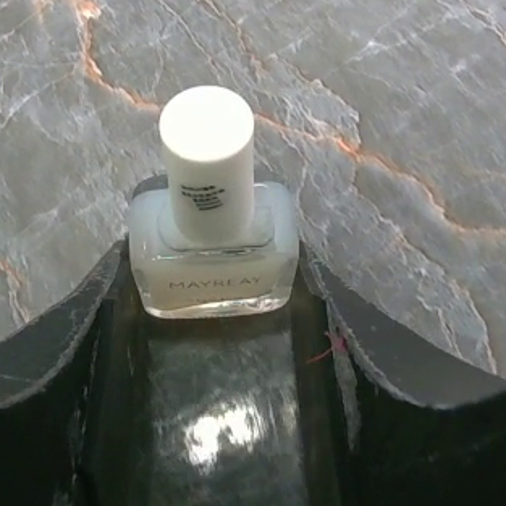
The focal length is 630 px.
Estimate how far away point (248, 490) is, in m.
0.13
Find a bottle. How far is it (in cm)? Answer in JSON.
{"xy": [215, 236], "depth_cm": 12.1}
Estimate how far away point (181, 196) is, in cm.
11.0
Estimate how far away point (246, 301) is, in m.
0.14
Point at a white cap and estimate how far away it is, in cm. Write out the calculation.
Pixel: (207, 122)
Edges: (165, 165), (253, 165)
Size in pixels = 253 - 165 = 88 px
Actual size ≈ 1.5 cm
Distance = focal length * actual size / size in pixels = 630 * 1.5 / 88 = 10.7 cm
